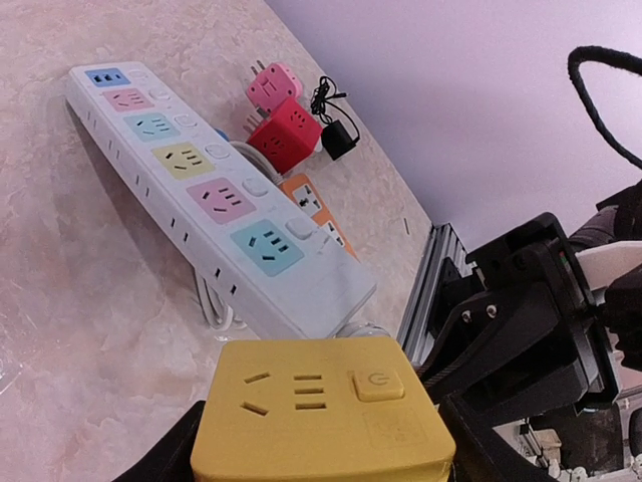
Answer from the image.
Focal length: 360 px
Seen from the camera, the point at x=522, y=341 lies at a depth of 11.9 cm.
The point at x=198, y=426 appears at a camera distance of 7.7 cm.
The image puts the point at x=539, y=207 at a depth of 65.5 cm.
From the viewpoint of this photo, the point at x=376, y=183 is 59.1 cm away.
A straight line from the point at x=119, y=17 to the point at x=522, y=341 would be 47.8 cm long.
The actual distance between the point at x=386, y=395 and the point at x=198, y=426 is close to 4.8 cm.
